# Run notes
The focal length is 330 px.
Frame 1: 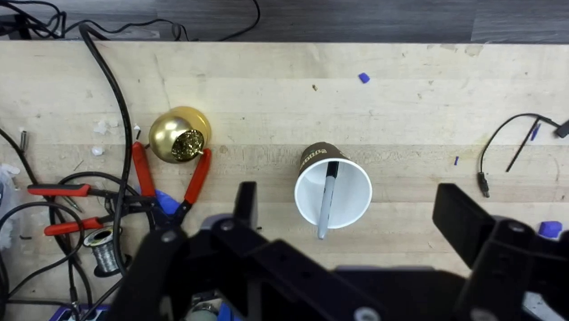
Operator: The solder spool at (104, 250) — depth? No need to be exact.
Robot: 0.47 m
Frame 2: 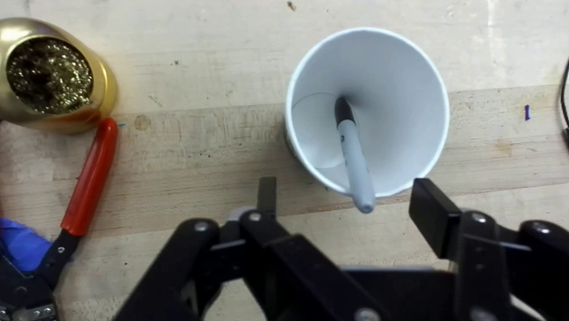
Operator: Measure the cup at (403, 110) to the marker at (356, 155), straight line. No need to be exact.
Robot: 0.05 m
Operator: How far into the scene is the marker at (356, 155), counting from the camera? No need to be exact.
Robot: 0.18 m
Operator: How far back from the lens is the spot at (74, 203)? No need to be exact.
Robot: 0.24 m
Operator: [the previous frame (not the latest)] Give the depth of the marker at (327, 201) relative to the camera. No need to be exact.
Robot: 0.40 m
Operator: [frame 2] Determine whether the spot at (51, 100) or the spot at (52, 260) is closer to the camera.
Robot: the spot at (51, 100)
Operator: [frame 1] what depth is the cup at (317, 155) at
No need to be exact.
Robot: 0.40 m
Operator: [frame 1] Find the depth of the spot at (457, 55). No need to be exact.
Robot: 0.43 m
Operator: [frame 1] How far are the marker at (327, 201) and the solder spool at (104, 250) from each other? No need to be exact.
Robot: 0.33 m
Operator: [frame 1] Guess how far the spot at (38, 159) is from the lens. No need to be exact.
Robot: 0.47 m
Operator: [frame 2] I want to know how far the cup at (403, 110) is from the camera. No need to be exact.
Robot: 0.21 m
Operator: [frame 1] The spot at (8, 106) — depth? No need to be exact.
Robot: 0.44 m
